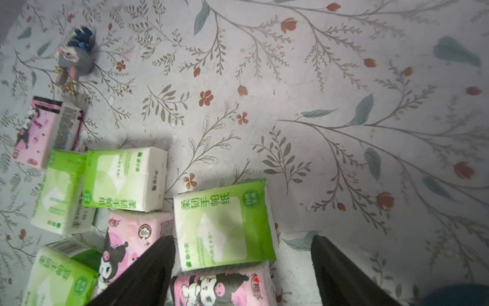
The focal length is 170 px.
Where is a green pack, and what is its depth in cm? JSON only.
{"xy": [225, 223], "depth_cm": 12.5}
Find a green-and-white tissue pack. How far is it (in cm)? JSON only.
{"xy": [60, 215], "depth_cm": 16.3}
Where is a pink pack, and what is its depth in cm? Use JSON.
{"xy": [135, 228], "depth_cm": 14.0}
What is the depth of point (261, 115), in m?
0.160
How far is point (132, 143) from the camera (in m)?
0.191
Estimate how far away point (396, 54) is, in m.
0.140
